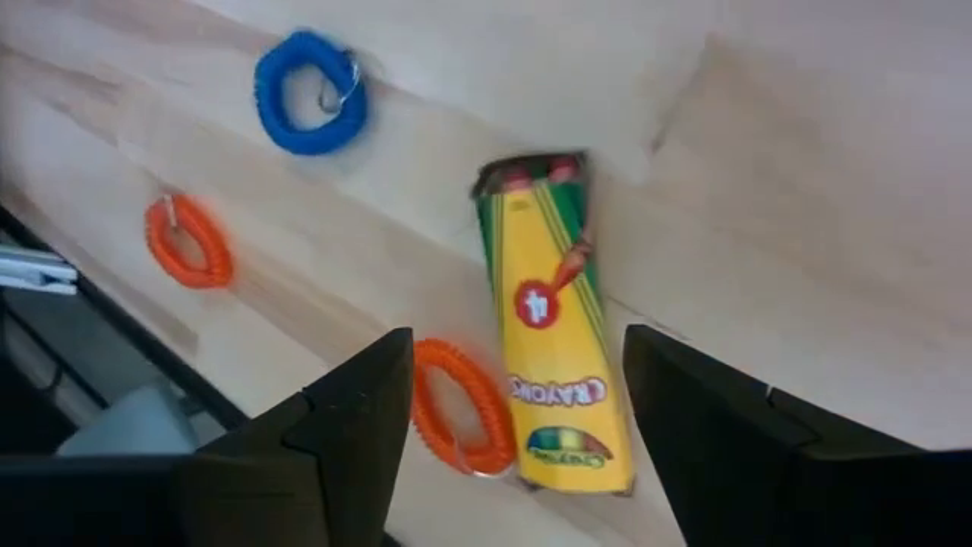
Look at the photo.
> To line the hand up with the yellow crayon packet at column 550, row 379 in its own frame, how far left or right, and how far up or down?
Right by 0.010 metres / down by 0.027 metres.
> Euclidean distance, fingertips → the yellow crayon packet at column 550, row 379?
0.043 metres.
